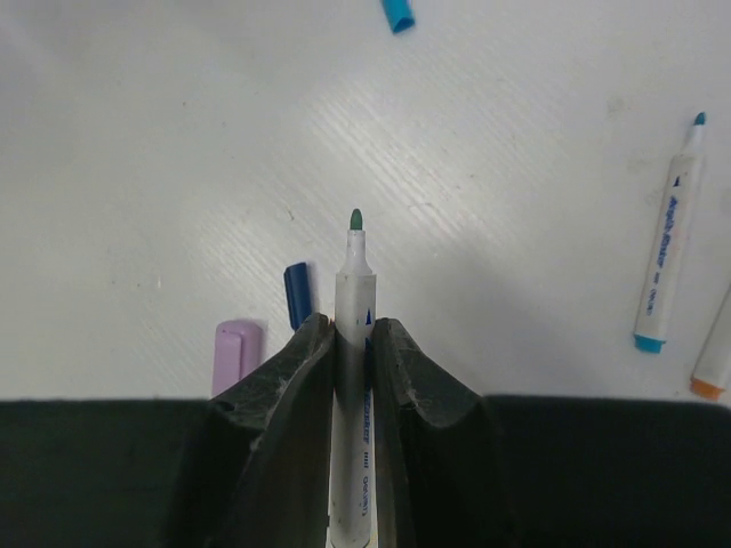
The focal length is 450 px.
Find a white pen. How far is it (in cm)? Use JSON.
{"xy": [683, 179], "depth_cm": 19.9}
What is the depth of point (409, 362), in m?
0.098
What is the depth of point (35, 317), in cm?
27.6
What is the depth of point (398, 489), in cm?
6.1
